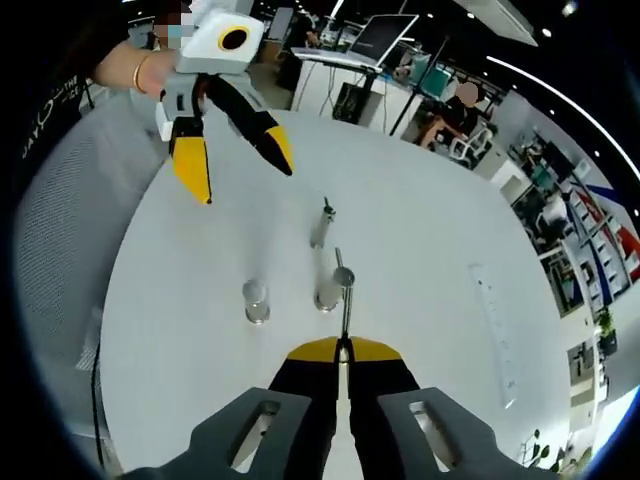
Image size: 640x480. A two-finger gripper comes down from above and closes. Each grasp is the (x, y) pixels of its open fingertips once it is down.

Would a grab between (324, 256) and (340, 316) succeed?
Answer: Yes

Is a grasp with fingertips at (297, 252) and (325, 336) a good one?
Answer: No

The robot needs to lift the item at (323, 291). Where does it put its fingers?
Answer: [[304, 293], [360, 286]]

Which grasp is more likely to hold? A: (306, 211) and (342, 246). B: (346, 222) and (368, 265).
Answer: A

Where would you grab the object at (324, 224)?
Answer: [[308, 224], [335, 232]]

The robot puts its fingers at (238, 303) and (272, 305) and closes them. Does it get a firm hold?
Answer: Yes

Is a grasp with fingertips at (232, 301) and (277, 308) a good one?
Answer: Yes

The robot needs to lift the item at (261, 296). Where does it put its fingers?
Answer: [[233, 305], [277, 302]]

